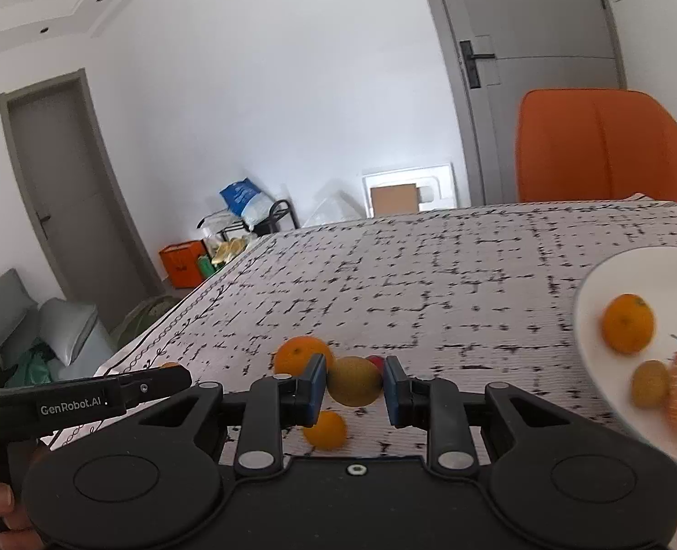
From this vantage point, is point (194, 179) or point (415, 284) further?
point (194, 179)

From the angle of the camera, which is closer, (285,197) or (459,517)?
(459,517)

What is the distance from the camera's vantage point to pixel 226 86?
5.621 feet

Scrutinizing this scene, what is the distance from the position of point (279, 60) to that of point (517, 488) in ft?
6.37

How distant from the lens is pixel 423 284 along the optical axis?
30.4 centimetres

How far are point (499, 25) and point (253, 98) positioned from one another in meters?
1.34

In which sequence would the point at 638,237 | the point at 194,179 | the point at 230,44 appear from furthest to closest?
the point at 194,179, the point at 230,44, the point at 638,237

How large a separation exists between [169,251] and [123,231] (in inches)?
17.89

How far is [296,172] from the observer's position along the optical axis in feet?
6.13

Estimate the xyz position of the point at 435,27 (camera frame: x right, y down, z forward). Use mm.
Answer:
(420, -1131, 1201)

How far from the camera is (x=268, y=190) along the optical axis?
6.551 ft

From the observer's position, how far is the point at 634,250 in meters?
0.19

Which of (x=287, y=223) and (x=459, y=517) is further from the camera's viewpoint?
(x=287, y=223)

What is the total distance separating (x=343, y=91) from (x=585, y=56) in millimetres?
1210

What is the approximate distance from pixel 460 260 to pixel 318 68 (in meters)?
1.59

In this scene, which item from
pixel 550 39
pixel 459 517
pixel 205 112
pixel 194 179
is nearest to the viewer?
pixel 459 517

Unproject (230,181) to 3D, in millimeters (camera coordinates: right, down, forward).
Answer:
(-693, -596, 2053)

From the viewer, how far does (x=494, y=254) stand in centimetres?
31.9

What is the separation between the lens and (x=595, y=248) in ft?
0.88

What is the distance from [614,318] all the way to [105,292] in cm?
278.8

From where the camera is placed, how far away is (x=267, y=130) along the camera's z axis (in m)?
1.79

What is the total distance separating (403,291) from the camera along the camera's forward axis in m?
0.30

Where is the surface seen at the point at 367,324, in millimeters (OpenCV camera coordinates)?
(23, 40, 274)
